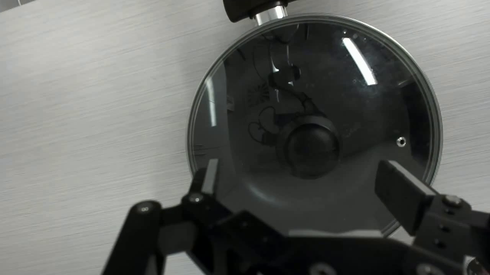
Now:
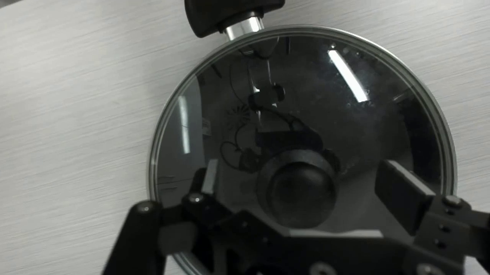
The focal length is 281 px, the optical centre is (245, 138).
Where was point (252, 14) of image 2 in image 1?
[278, 3]
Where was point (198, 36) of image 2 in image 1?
[232, 21]
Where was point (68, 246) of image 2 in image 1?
[109, 200]
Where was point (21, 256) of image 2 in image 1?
[70, 206]
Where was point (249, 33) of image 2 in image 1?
[274, 19]
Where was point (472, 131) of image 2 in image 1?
[468, 113]
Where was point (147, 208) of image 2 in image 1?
on the gripper
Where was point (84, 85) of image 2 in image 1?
[127, 62]
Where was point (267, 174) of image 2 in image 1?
[285, 132]
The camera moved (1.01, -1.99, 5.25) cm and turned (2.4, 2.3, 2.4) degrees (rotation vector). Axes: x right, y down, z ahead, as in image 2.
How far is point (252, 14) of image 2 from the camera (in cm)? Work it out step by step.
Match in image 1: (278, 3)
Lens distortion: small
With the camera's turn undone = (278, 3) rotated by (-2.4, -2.3, -2.4) degrees = (261, 17)
Parallax in x = 261 − 252 = 9 px, too small to triangulate
Depth by eye ≈ 23.1 cm
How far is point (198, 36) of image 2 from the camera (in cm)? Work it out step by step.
Match in image 1: (232, 21)
Lens distortion: small
With the camera's turn undone = (232, 21) rotated by (-2.4, -2.3, -2.4) degrees = (216, 35)
Parallax in x = 216 − 198 = 18 px
Pixels from centre = 216 − 245 = -29 px
Depth = (focal length × move right − pixels from centre × move ahead) ÷ parallax = (281 × 1.01 − (-29) × 5.25) ÷ 18 = (283.81 − (-152.25)) ÷ 18 = 436.06 ÷ 18 = 24.2 cm
